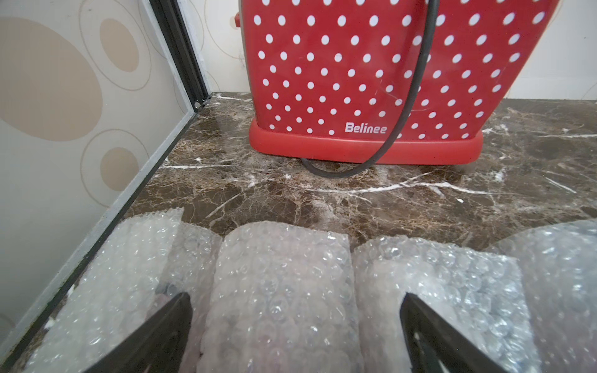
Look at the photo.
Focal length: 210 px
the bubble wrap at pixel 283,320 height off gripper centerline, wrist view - down 1.0 cm
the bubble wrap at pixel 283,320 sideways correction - left 0.6 cm
